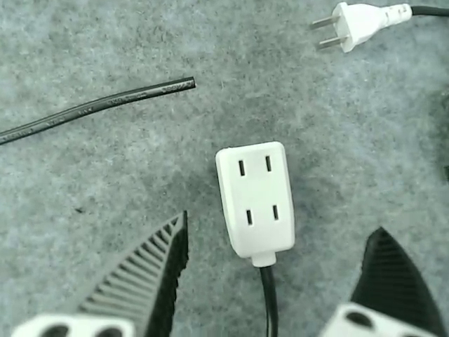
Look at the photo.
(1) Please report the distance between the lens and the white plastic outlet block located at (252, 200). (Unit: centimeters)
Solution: Approx. 14.0 cm.
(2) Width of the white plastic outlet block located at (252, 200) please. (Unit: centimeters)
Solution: Approx. 3.1 cm.
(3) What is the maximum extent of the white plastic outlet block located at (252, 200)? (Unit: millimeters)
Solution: Approx. 56 mm.
